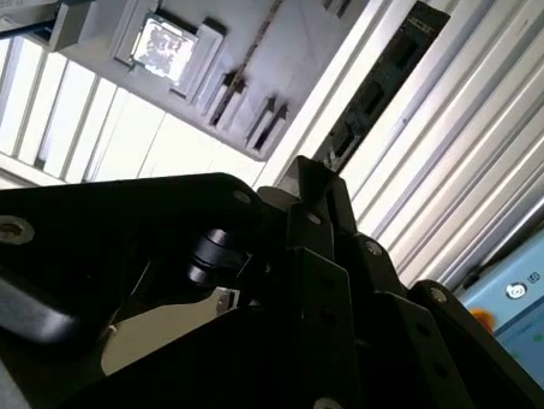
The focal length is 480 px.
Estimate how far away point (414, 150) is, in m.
0.373
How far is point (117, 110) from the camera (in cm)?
36.1
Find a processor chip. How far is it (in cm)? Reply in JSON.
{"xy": [165, 46], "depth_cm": 32.1}
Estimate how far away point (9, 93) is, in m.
0.357
